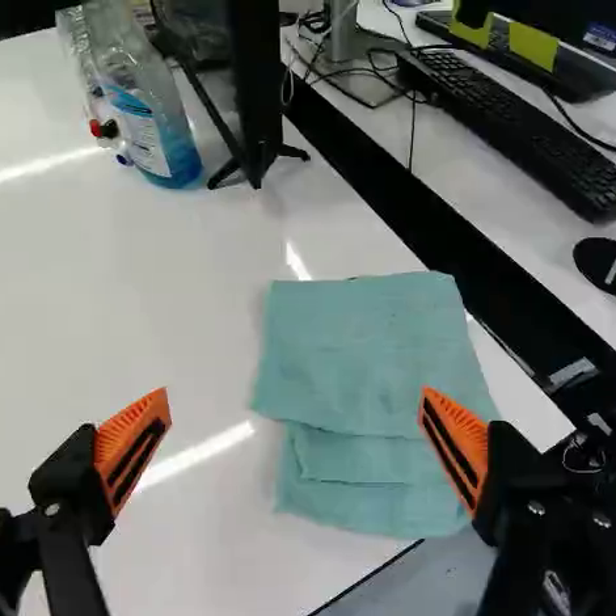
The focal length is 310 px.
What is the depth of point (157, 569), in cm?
21.5
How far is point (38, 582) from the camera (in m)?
0.208
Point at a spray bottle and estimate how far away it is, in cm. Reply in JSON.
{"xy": [167, 133], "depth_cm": 36.2}
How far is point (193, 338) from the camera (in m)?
0.308
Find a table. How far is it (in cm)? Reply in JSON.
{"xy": [54, 302], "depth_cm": 32.9}
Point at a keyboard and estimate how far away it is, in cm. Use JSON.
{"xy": [527, 133], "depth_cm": 42.9}
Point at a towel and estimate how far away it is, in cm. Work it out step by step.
Location: (363, 354)
Opposite edges: (366, 277), (384, 535)
Size in pixels = sqrt((384 - 366)^2 + (535 - 277)^2) = 259 px
True size: about 20.8 cm
Distance from the camera = focal length * true size / size in pixels = 310 * 20.8 / 259 = 24.9 cm
